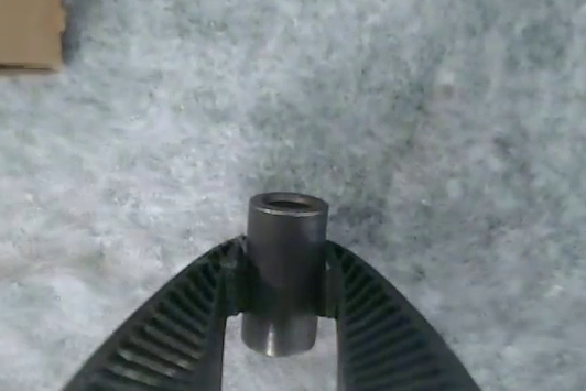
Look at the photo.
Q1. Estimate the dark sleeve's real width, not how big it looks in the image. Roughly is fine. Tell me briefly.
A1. About 2 cm across.

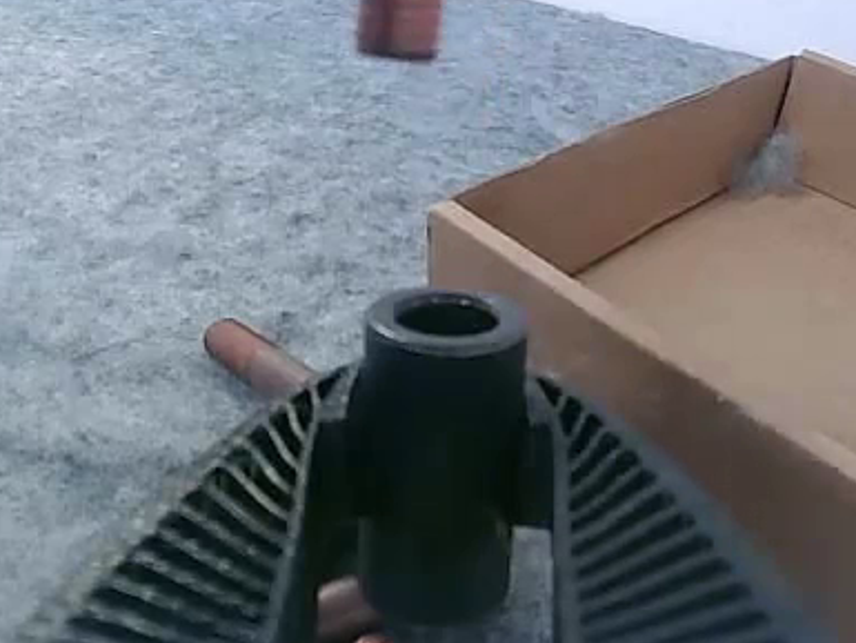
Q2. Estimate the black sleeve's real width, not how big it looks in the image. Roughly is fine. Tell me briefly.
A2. About 2 cm across.

